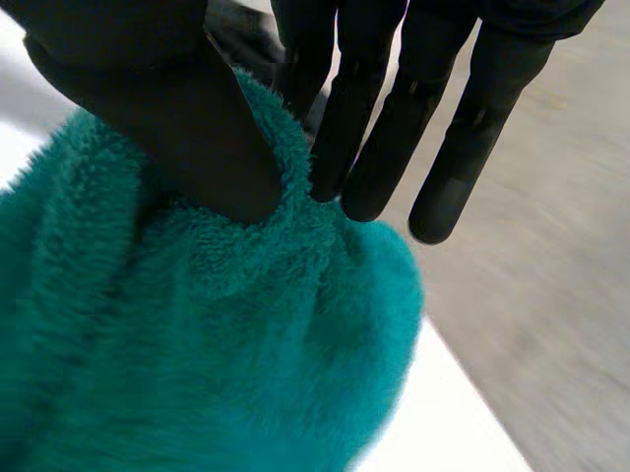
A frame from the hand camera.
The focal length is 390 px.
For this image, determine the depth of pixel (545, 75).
Approx. 690mm.
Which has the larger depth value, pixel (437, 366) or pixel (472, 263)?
Pixel (472, 263).
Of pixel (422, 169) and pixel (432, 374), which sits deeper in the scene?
Pixel (422, 169).
